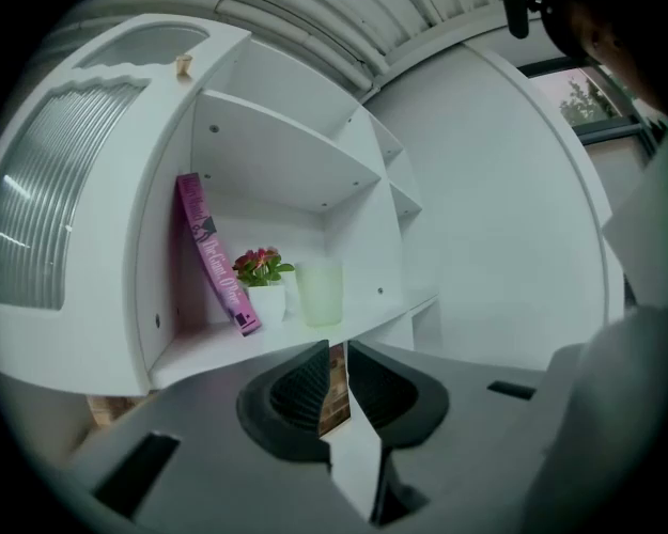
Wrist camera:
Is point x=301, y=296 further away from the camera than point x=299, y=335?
yes
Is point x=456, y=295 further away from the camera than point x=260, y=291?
yes
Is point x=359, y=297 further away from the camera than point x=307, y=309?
yes
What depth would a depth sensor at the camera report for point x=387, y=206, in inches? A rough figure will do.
14
